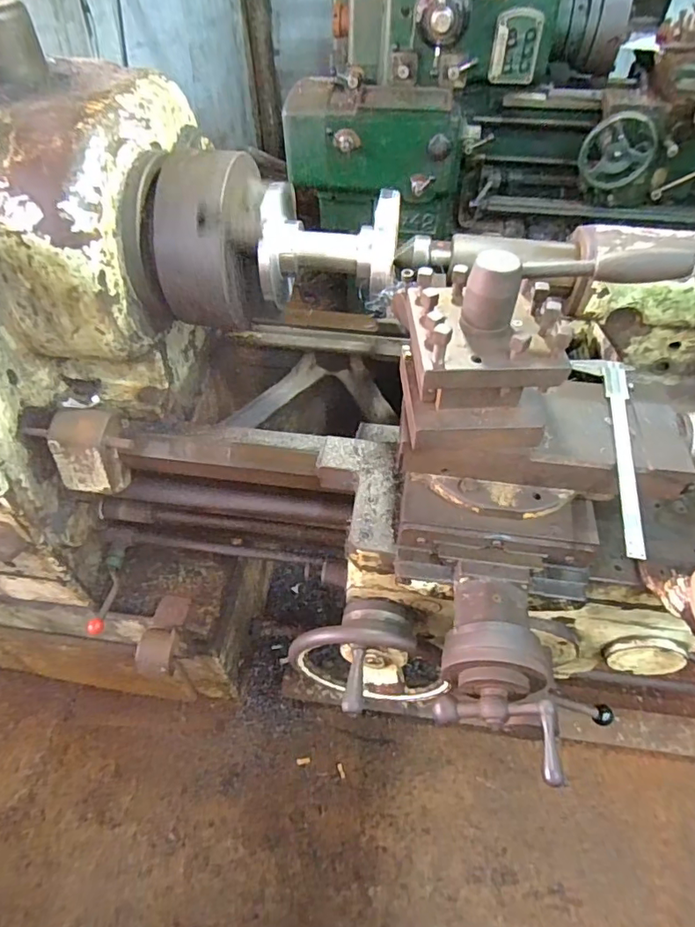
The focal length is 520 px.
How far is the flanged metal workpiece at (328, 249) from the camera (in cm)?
69.8
